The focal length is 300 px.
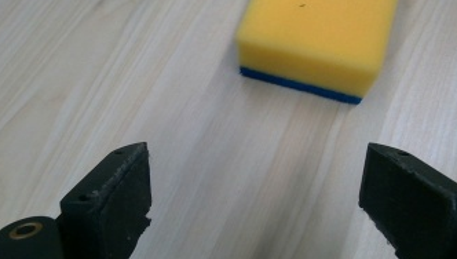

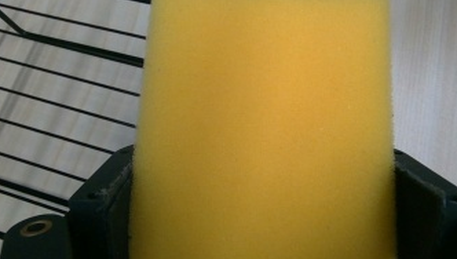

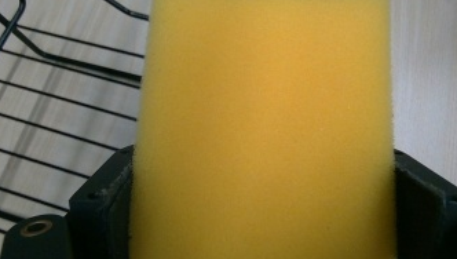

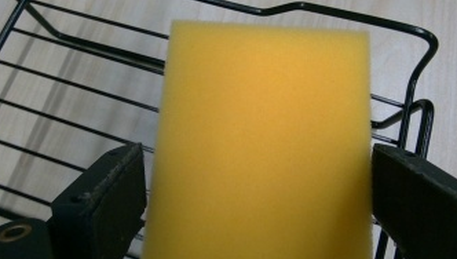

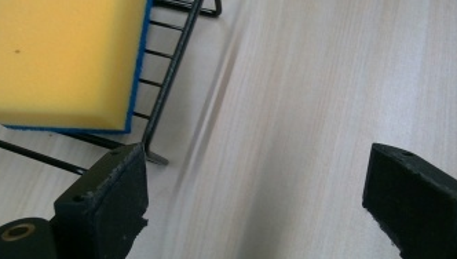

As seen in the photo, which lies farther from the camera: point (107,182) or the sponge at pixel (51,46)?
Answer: It's the sponge at pixel (51,46).
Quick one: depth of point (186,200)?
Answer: About 0.174 m.
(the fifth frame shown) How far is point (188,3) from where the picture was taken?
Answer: The depth is 0.210 m.
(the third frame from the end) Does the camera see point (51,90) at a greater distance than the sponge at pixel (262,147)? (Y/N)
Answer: Y
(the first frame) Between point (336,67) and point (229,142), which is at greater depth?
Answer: Point (229,142) is farther.
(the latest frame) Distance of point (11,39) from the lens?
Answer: I'd say 0.133 m.
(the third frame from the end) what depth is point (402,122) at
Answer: Roughly 0.187 m from the viewpoint.
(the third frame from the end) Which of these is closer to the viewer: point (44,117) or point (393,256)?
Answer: It's point (393,256).
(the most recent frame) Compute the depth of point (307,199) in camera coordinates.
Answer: I'd say 0.168 m.
